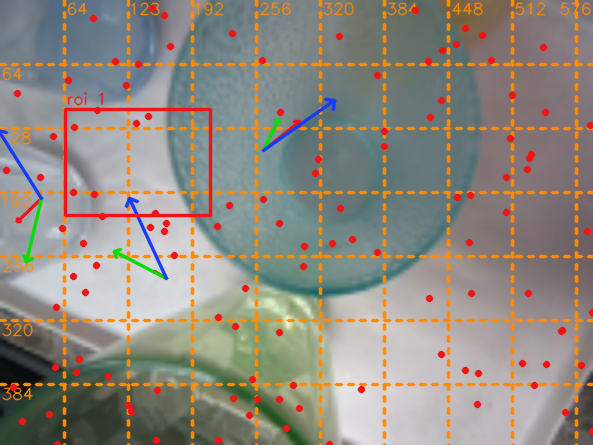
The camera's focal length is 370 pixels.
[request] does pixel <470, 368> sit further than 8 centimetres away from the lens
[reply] yes
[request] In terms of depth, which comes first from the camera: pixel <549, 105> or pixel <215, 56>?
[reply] pixel <215, 56>
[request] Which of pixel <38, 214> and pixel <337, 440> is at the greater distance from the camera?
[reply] pixel <38, 214>
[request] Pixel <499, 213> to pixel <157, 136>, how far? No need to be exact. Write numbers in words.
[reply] twenty centimetres
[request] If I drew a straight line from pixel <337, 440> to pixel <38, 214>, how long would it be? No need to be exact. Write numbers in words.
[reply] seventeen centimetres
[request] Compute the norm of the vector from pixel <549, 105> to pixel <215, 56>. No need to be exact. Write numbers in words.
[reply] eighteen centimetres
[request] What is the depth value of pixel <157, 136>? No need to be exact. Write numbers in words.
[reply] twenty-two centimetres
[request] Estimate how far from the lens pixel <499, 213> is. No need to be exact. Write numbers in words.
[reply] twenty centimetres
